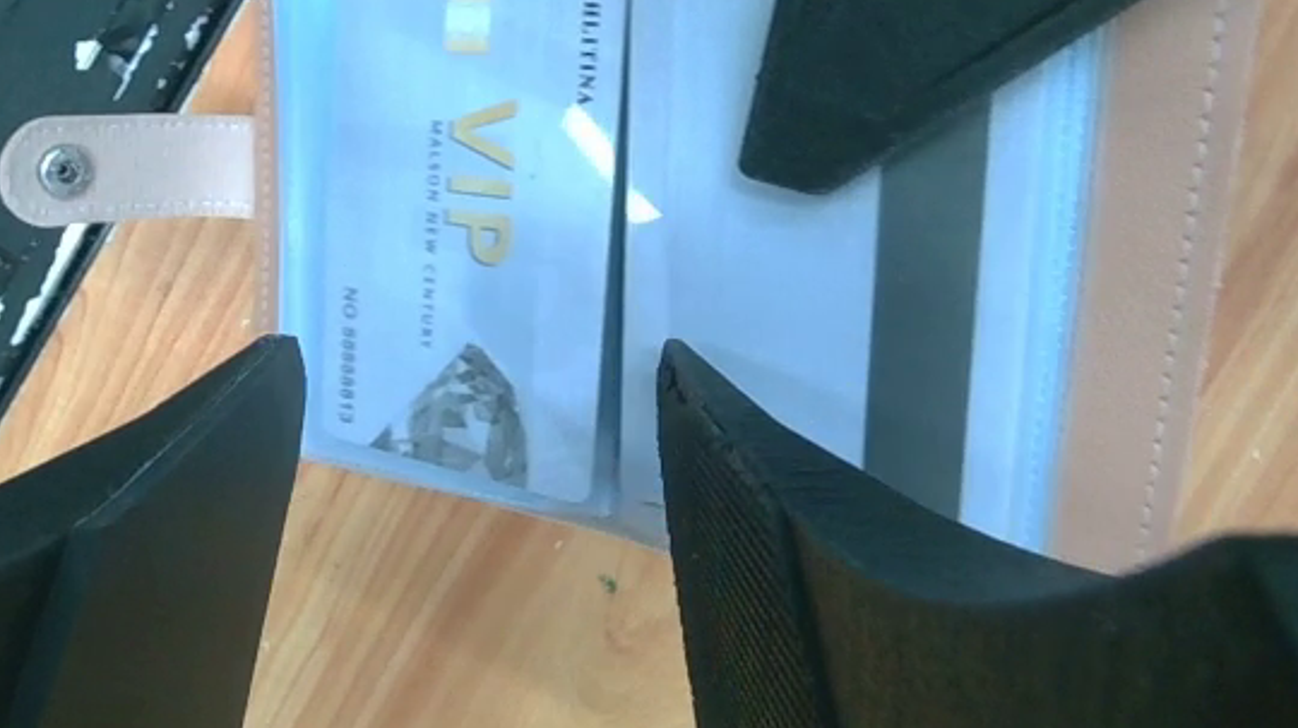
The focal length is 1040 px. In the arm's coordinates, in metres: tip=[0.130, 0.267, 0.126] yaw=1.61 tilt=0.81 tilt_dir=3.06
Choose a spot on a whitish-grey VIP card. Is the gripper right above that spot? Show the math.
Whitish-grey VIP card: pixel (479, 42)
Where the gripper would land: (457, 337)
Error right in the picture: about 0.003 m
Error up in the picture: about 0.048 m
Picture right, in the arm's axes = (cos(yaw), sin(yaw)) = (cos(1.61), sin(1.61)) = (-0.039, 0.999)
Picture up, in the arm's axes = (-sin(yaw), cos(yaw)) = (-0.999, -0.039)
Move = error right * picture right + error up * picture up = 0.003 * (-0.039, 0.999) + 0.048 * (-0.999, -0.039) = (-0.048, 0.001) m
Target = tip + move = (0.130, 0.267) + (-0.048, 0.001) = (0.082, 0.268) m
Distance to move = sqrt((-0.048)^2 + 0.001^2) = 0.048 m
Lined up (within 0.02 m)? 0.048 >= 0.02, so no
